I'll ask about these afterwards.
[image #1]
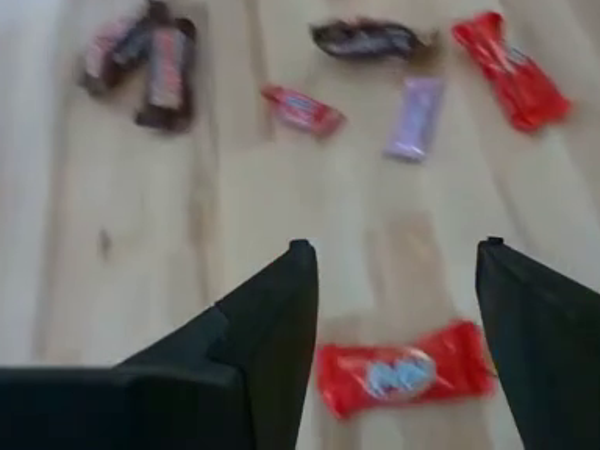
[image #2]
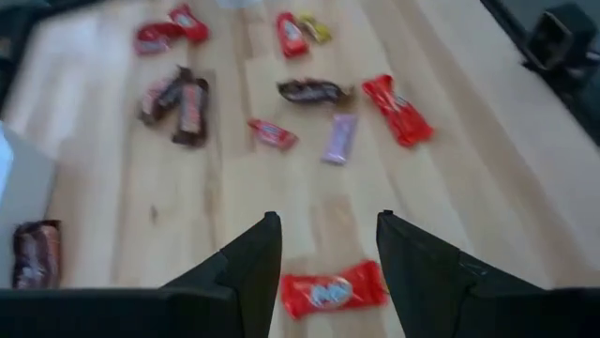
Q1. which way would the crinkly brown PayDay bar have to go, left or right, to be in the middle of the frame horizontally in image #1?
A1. right

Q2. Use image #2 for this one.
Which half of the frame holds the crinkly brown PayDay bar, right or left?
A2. left

